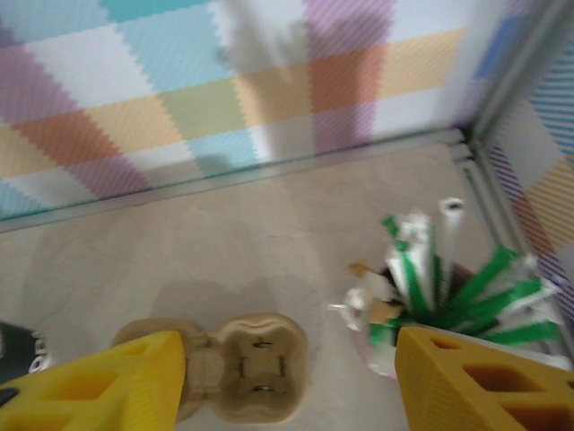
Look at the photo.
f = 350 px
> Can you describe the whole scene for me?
A robot gripper with yellow fingers is looking down at a pale surface holding a brown molded carrier, a bunch of green and white wrapped sticks and a dark object at the left edge. Behind them are panels with a colorful checked pattern, joined by a metal-looking frame at the corner.
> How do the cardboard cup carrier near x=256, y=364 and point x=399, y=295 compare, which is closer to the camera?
point x=399, y=295
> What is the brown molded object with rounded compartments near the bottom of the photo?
It looks like a molded pulp cup carrier.
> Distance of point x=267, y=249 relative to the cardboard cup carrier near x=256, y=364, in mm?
149 mm
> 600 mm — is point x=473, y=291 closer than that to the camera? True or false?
true
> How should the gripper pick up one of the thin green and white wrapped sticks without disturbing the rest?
Close gently on the upper end of a single stick that stands clear of the others, then lift it slowly straight out.
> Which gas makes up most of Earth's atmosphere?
Nitrogen
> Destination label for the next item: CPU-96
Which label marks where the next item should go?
The next item should go to CPU-96.
